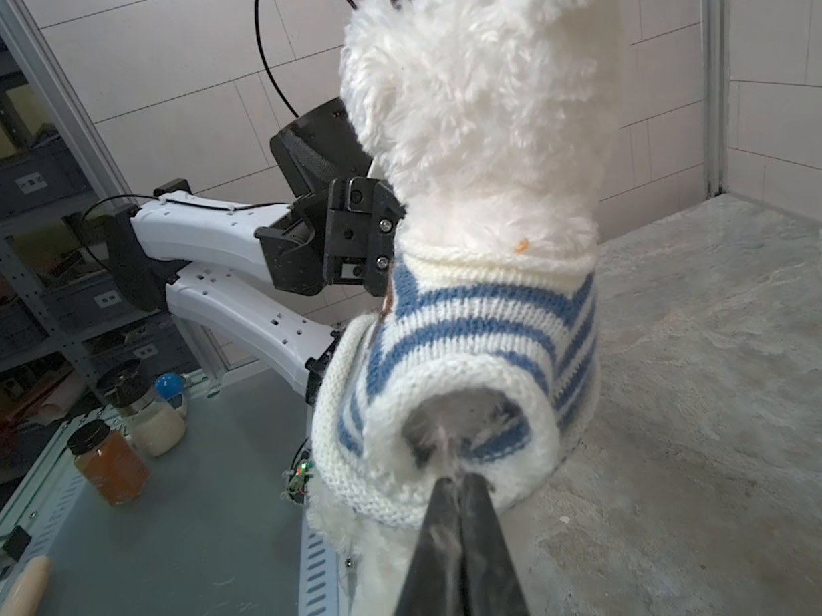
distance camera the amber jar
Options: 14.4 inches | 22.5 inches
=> 22.5 inches
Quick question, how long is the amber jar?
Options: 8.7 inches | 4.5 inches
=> 4.5 inches
